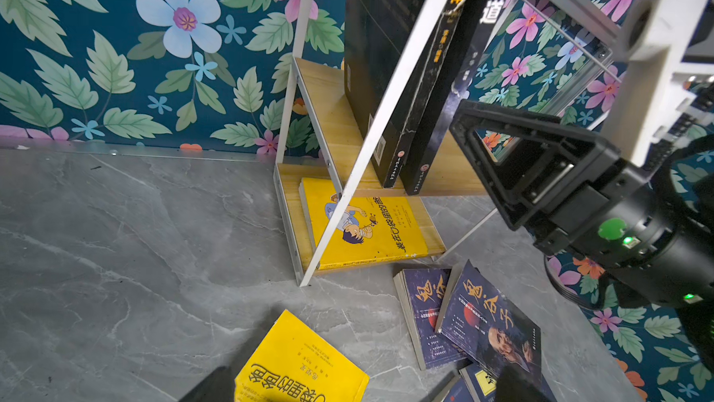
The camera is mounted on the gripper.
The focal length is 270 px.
### Nearest to the fingers out of the yellow book @ 363,228 and the portrait covers @ 488,326?
The yellow book.

